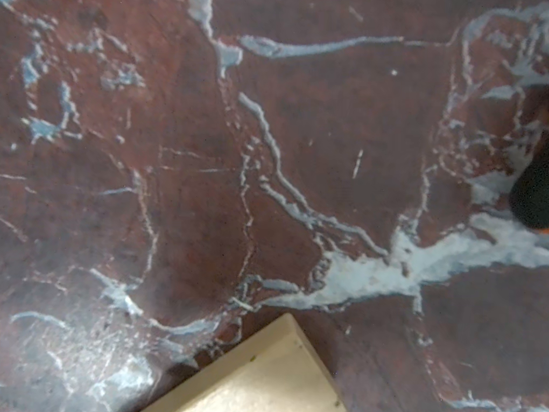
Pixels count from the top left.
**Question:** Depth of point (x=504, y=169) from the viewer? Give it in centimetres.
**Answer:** It's roughly 11.5 centimetres from the lens.

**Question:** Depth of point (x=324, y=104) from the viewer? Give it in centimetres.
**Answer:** Its depth is about 10.9 centimetres.

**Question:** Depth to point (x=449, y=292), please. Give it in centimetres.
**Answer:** It's 11.9 centimetres away.

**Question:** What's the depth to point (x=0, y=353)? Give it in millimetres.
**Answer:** The depth is 109 millimetres.

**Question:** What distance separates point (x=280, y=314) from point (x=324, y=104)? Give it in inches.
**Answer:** It comes to 2.4 inches.

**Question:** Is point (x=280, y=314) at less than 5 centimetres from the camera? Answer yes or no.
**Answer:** No

